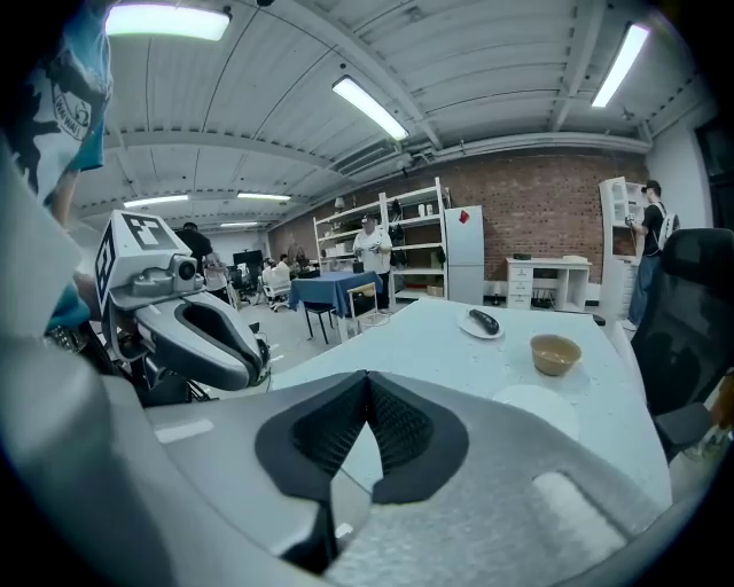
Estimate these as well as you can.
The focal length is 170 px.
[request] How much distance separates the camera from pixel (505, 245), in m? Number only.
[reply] 2.324
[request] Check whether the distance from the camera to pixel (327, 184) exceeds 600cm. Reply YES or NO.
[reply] NO
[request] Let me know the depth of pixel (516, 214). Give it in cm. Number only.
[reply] 210.2
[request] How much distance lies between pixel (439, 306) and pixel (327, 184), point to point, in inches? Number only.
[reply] 171.6
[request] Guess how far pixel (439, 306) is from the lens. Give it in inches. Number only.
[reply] 27.2
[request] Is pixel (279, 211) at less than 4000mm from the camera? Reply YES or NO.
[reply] NO
